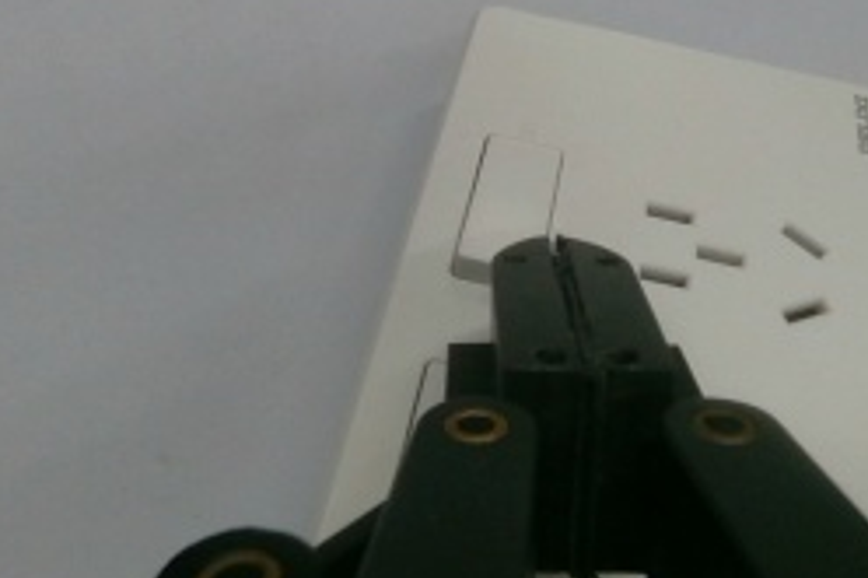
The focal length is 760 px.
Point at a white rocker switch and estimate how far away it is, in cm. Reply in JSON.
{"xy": [509, 204], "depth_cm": 12.6}
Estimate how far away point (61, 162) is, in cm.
15.4
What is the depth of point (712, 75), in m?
0.15
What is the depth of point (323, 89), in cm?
17.0
